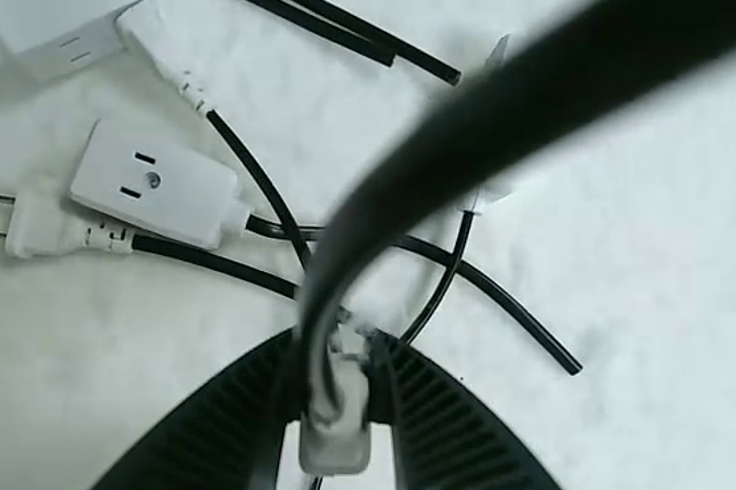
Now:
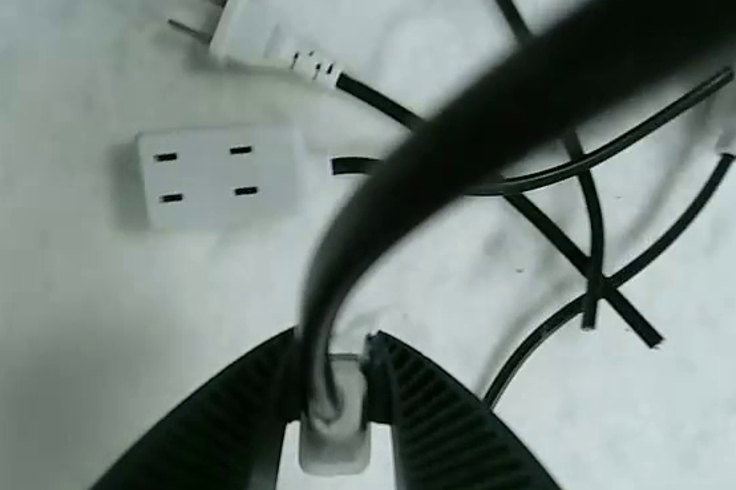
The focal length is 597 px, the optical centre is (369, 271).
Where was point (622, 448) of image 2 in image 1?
out of view
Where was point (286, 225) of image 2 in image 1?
[114, 369]
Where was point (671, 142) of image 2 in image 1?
hidden
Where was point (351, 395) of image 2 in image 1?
moved
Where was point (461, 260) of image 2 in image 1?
hidden
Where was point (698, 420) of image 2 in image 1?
[551, 439]
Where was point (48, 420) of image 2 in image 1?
out of view
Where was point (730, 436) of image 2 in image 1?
[586, 446]
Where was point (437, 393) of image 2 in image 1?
on the gripper
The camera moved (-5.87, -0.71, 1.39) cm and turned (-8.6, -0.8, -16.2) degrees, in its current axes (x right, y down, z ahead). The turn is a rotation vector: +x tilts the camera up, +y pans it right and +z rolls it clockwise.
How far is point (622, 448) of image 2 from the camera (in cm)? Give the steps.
Match in image 1: out of view, so can't triangulate
Depth by eye ≈ 20.3 cm
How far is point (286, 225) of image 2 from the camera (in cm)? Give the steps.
Match in image 1: (114, 369)
Lens distortion: small
Without the rotation = (114, 369) rotated by (8.6, 0.8, 16.2) degrees = (120, 207)
Shift in x = 120 - 286 = -166 px
Pixels from centre = 120 - 369 = -249 px
Depth = (focal length × move right - pixels from centre × move ahead) / shift = (597 × (-5.87) - (-249) × 1.39) / (-166) = (-3504.39 - (-346.11)) / (-166) = -3158.28 / (-166) = 19.0 cm
